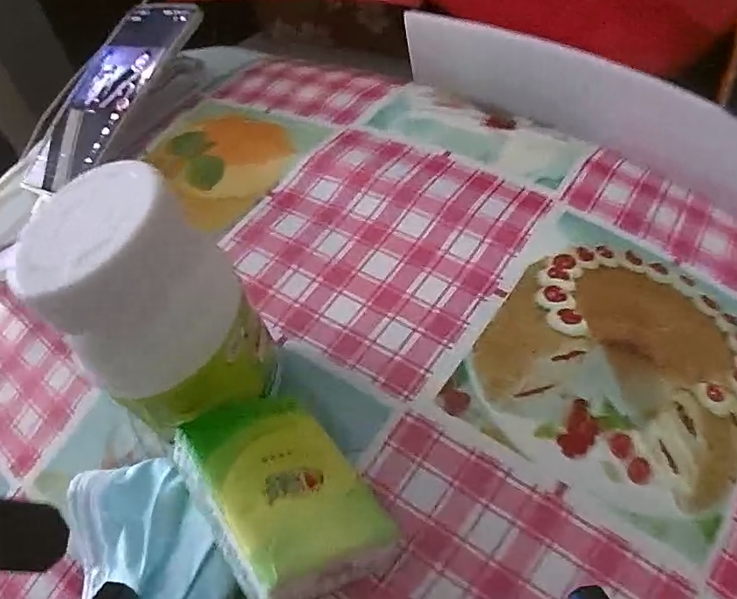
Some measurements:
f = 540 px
(1) From the camera, how far is point (334,309)? Tell me briefly.
Solution: 221 millimetres, roughly.
(2) Let me know how far beyond point (689,72) point (206,99) sits along the viewing direction. Tell me briefly.
Solution: It's 100 millimetres deeper.
(3) Is point (256,130) at less than 680 millimetres from the camera? True or false?
Solution: True
(4) how far away is point (553,114) from the camera in this shot
Tell me briefly.
Solution: About 312 millimetres from the camera.
